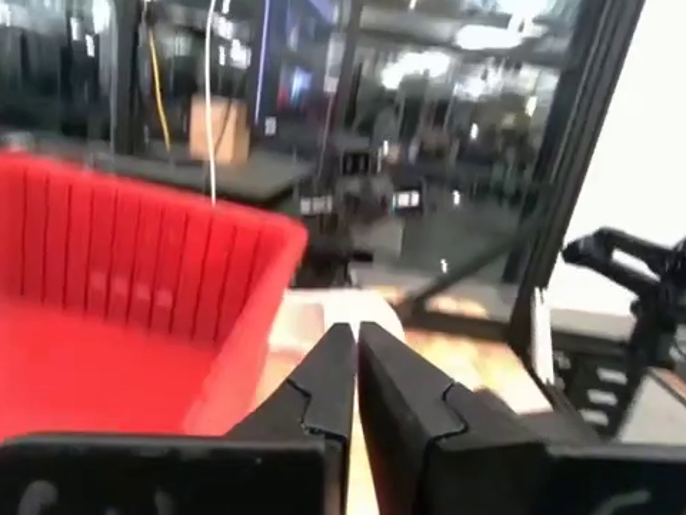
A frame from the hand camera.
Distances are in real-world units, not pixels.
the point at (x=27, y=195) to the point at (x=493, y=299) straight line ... 0.86 m
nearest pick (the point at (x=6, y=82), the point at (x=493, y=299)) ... the point at (x=493, y=299)
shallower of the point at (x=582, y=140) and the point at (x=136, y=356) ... the point at (x=136, y=356)
